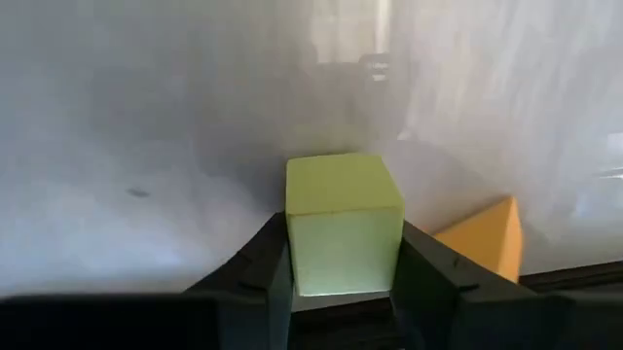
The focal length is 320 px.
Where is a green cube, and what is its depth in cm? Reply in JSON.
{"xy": [345, 203], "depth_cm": 7.7}
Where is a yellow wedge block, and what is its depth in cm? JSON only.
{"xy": [485, 237], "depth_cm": 11.4}
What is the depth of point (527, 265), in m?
0.15
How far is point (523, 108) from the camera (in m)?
0.11
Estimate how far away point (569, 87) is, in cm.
10.6
